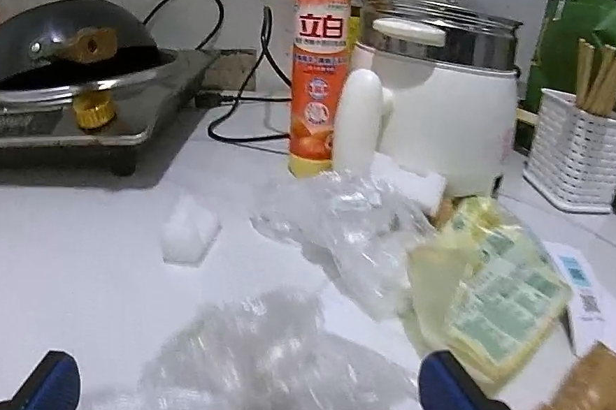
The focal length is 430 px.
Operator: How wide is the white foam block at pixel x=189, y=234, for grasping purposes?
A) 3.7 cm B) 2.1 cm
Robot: A)
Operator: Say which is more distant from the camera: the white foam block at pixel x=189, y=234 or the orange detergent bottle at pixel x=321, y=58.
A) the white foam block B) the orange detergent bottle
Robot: B)
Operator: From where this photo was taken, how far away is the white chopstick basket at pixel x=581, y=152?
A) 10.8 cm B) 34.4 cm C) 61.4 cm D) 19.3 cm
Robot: B)
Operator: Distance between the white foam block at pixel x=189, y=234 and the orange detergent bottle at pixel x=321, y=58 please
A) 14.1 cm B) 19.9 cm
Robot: B)
